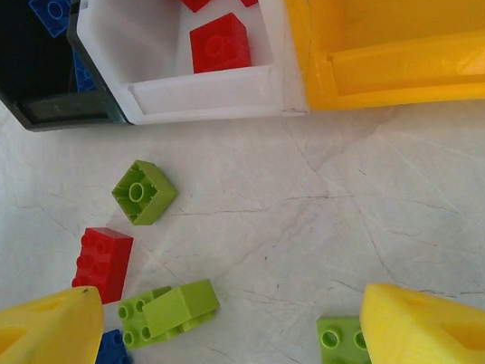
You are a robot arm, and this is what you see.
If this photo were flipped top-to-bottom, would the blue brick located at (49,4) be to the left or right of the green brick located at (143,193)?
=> left
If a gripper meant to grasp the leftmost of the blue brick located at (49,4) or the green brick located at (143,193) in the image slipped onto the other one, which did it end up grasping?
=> the green brick
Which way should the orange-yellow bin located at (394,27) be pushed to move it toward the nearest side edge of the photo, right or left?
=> right
